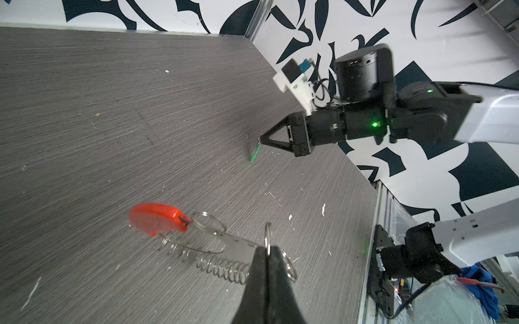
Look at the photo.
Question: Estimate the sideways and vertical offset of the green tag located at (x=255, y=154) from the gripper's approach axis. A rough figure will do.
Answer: left: 2 cm, then down: 9 cm

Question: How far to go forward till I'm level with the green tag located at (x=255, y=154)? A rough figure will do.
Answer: 31 cm

